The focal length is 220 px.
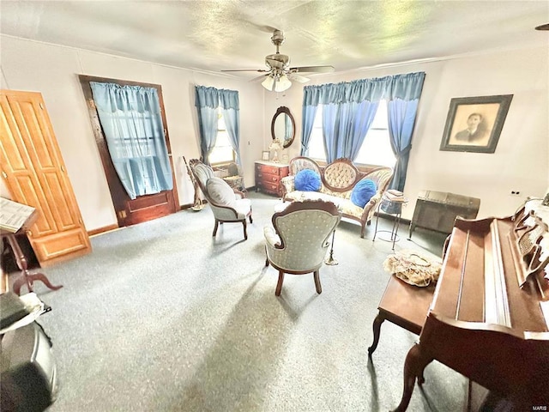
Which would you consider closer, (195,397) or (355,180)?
(195,397)

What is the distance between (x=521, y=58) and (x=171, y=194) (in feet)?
16.9

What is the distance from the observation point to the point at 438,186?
3.29m

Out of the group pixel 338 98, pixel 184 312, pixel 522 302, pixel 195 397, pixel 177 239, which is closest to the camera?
pixel 522 302

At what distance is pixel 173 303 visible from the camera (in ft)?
6.63

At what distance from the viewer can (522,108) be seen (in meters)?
2.57

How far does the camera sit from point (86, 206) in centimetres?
306

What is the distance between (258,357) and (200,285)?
1.00 meters

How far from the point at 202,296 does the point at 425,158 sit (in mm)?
3631

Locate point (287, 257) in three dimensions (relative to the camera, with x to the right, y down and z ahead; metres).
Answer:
(0.12, 0.46, 1.95)

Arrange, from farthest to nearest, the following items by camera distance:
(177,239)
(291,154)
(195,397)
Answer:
(291,154) → (177,239) → (195,397)

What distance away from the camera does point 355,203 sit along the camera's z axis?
3.39 metres

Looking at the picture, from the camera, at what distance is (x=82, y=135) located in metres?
2.87

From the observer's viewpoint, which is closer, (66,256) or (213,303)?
(213,303)

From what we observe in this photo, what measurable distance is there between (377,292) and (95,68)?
14.2 ft

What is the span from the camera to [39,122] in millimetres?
2209

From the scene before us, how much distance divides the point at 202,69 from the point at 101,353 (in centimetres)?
408

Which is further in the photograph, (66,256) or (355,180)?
(355,180)

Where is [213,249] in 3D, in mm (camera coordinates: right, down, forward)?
(-820, 579, 2893)

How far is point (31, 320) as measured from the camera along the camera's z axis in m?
1.24

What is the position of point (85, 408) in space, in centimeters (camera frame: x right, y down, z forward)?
(-110, 118, 126)

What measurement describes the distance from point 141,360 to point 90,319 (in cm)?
70

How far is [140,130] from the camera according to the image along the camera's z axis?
10.8 feet
